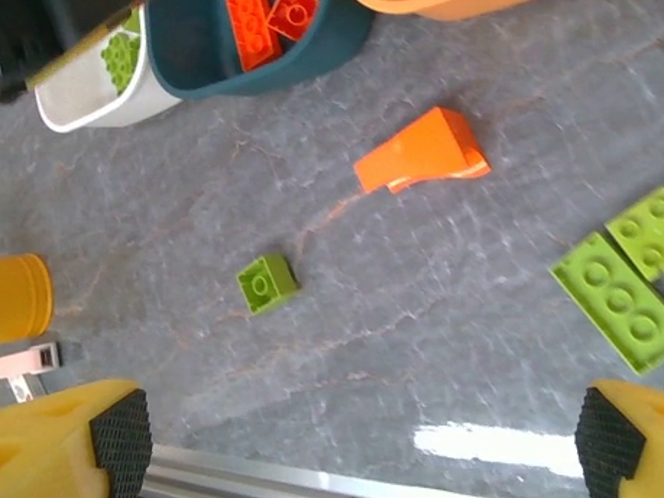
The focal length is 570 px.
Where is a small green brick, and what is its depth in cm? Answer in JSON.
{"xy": [622, 306], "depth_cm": 27.2}
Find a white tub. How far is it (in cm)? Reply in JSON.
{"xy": [75, 99], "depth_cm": 51.0}
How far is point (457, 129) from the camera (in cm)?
31.0
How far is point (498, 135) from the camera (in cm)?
31.9
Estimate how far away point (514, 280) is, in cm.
31.3
